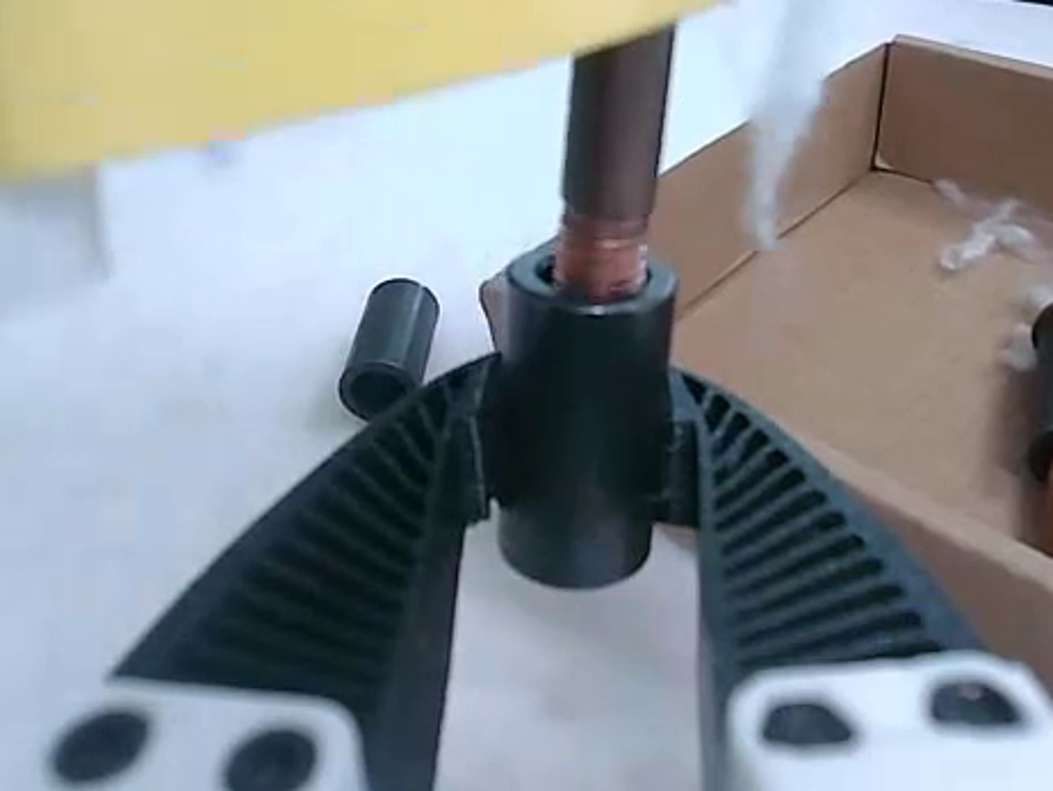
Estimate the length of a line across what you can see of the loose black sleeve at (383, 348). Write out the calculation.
Physical size ≈ 1.7 cm
Edge pixels: (353, 338), (426, 363)
Apparent size = √((426 − 353)² + (363 − 338)²) = 77 px
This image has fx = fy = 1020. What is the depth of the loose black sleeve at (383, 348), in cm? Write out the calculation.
Distance from the camera = focal length × physical size ÷ apparent size = 1020 × 1.7 ÷ 77 = 22.5 cm
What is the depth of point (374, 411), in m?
0.231
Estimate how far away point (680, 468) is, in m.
0.119
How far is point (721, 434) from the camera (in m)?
0.115
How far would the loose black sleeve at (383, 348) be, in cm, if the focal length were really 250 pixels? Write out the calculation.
Distance from the camera = focal length × physical size ÷ apparent size = 250 × 1.7 ÷ 77 = 5.5 cm
